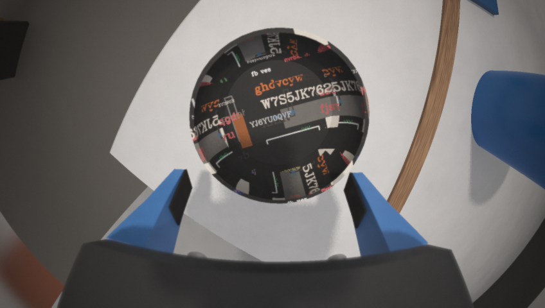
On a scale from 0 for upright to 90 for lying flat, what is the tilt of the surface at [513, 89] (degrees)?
2°

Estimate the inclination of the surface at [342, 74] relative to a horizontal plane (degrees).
70°

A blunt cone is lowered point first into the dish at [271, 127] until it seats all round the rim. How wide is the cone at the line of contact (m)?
0.096 meters

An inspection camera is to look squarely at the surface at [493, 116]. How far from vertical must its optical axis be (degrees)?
86°

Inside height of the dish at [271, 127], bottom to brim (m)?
0.026 meters

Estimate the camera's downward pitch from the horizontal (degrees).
69°

